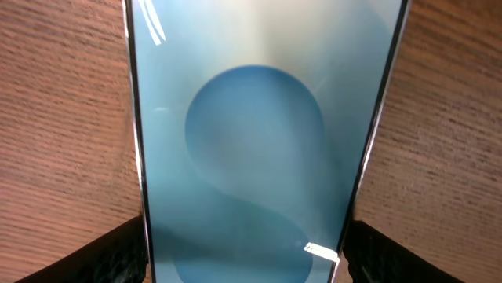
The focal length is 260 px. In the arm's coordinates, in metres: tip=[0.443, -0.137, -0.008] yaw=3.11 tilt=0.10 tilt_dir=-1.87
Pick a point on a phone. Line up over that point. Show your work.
Phone: at (260, 73)
Spot straight below the gripper: (248, 232)
Error right in the image ≈ 0.003 m
Error up in the image ≈ 0.058 m
Image right, in the arm's axes = (cos(yaw), sin(yaw)) = (cos(3.11), sin(3.11)) = (-1.000, 0.032)
Image up, in the arm's axes = (-sin(yaw), cos(yaw)) = (-0.032, -1.000)
Move = error right * image right + error up * image up = 0.003 * (-1.000, 0.032) + 0.058 * (-0.032, -1.000) = (-0.005, -0.058) m
Goal = tip + move = (0.443, -0.137) + (-0.005, -0.058) = (0.438, -0.195) m
Distance to move = sqrt((-0.005)^2 + (-0.058)^2) = 0.058 m
Lined up already (within 0.02 m)? 0.058 >= 0.02, so no
